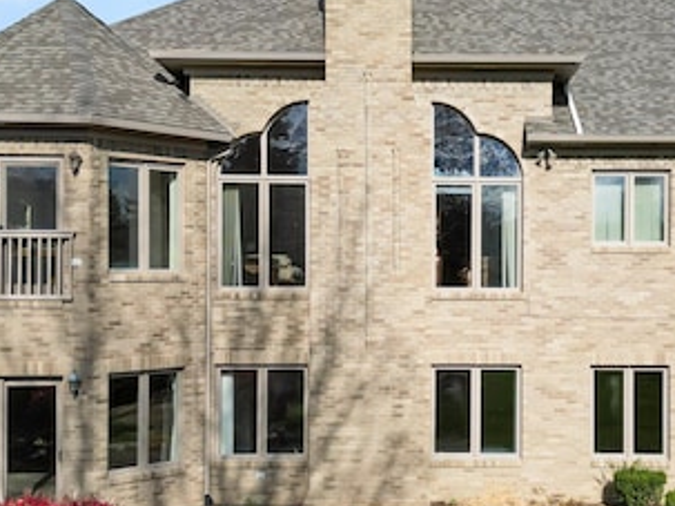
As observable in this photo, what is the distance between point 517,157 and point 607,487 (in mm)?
6693

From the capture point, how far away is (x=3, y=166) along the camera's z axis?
1350 cm

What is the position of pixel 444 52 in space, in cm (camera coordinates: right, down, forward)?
(210, -386, 1395)

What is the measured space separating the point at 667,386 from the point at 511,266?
3898 millimetres

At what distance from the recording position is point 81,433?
1305 cm

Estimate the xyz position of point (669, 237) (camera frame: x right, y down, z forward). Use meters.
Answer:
(6.53, -0.32, 13.47)

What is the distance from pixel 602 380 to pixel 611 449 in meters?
1.37

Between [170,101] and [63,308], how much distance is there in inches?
171

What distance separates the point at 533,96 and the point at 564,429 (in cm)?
654

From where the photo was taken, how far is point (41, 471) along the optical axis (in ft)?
43.1

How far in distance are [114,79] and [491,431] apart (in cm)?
979

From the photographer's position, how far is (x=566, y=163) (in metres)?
13.8

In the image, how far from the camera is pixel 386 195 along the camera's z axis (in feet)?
46.6

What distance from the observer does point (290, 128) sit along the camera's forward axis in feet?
48.1

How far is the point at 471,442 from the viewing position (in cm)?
1391

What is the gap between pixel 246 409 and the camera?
14597mm

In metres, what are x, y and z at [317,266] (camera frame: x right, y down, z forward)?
(-0.33, 0.27, 14.31)

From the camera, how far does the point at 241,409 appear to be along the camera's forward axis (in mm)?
14602
